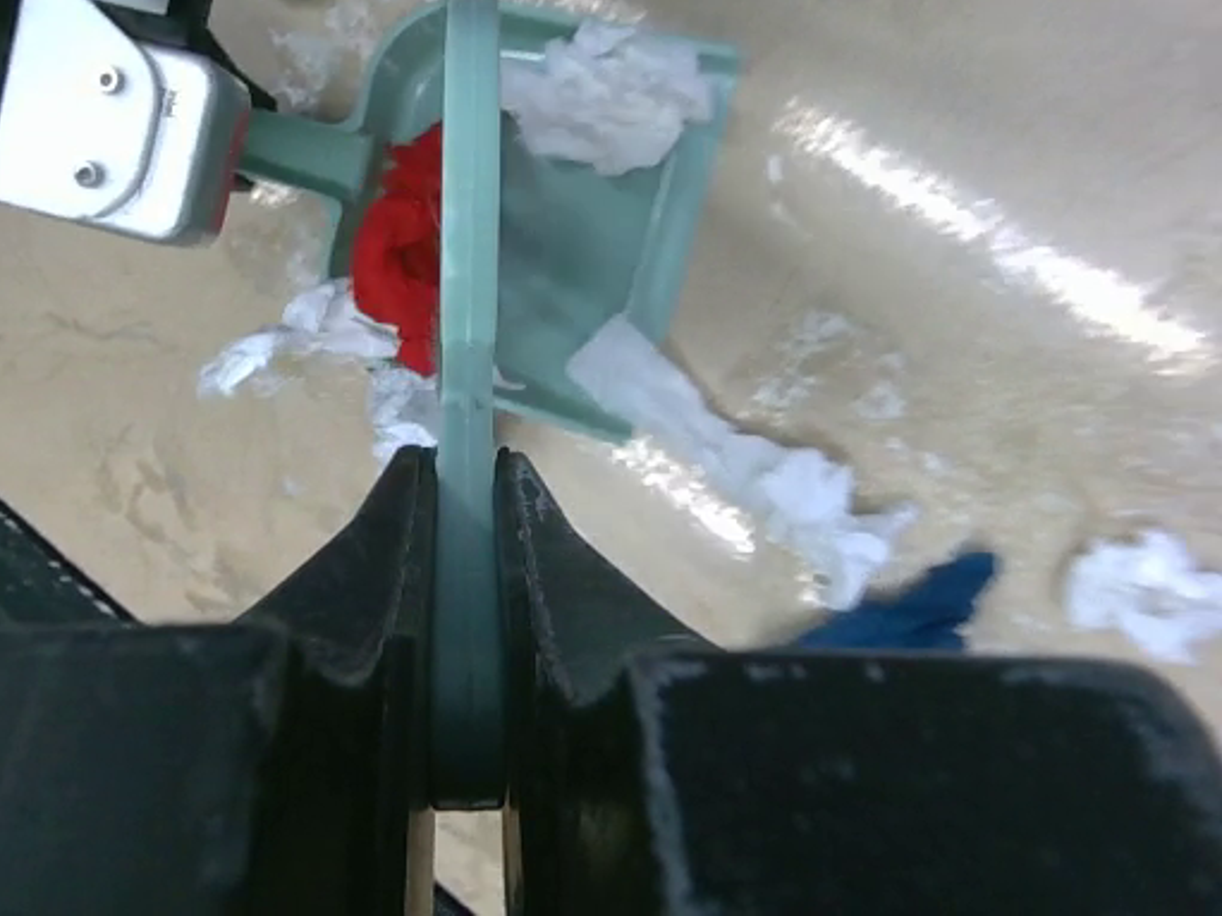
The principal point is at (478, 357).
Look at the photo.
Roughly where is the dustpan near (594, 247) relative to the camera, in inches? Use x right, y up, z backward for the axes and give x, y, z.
[1.7, 1.6, -13.7]
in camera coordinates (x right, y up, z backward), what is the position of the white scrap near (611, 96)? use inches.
[1.8, 3.5, -12.8]
